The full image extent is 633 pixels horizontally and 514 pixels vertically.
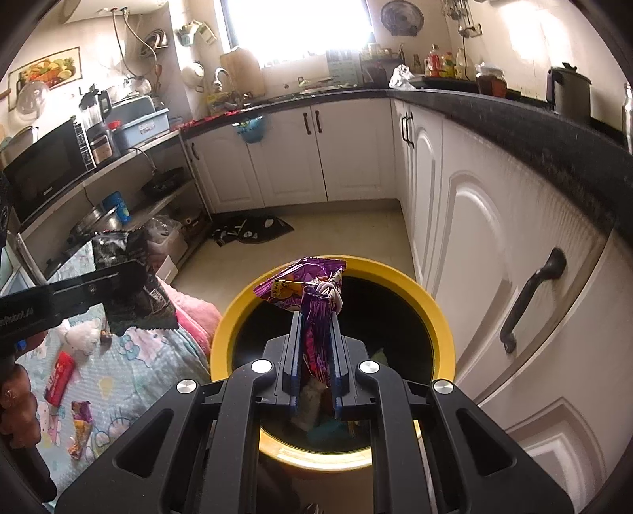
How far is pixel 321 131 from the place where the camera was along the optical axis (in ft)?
3.833

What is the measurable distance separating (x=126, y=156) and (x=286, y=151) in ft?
2.942

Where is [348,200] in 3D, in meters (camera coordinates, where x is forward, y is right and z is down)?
(1.424, 0.207, -0.358)

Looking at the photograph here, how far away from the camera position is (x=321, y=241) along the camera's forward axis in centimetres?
132.1

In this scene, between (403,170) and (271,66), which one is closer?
(403,170)

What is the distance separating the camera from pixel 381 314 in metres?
0.342

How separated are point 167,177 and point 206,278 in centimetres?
70.2

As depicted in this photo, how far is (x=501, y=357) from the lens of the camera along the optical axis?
19.2 centimetres

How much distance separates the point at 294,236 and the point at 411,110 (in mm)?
952

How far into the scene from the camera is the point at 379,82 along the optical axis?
1.254m

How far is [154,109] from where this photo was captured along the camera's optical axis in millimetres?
1126

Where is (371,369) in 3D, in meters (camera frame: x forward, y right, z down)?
(0.076, 0.020, 0.038)

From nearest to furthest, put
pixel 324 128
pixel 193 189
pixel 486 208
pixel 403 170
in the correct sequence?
pixel 486 208, pixel 403 170, pixel 324 128, pixel 193 189

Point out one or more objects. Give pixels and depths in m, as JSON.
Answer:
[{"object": "yellow-rimmed bin", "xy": [443, 328], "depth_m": 0.243}, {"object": "purple wrapper", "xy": [312, 300], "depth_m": 0.118}]

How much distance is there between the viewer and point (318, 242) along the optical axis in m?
1.318

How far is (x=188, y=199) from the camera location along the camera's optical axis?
1.533 metres

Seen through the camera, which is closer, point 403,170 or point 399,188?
point 403,170

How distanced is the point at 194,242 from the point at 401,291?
1.453m
